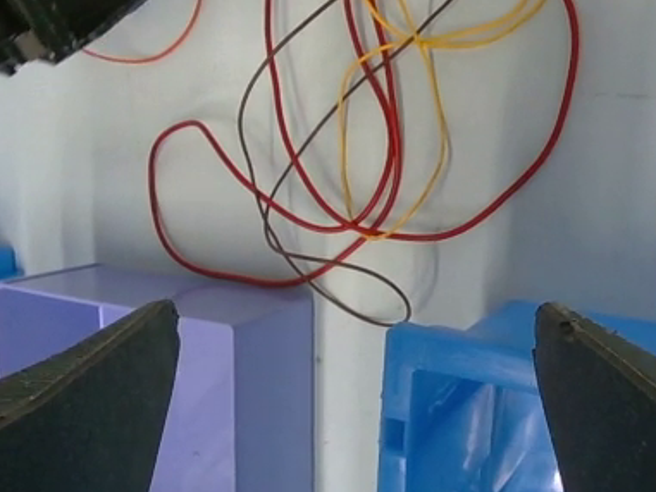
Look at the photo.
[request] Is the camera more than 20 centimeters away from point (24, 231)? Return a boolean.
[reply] true
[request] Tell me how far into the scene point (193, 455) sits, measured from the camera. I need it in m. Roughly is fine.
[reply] 0.42 meters
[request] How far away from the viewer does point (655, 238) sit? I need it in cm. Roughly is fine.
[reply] 27 centimeters
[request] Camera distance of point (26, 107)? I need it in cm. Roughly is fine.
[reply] 45 centimeters
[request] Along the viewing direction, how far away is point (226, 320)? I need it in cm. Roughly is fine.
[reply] 31 centimeters
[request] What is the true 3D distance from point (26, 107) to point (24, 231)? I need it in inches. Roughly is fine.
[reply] 3 inches
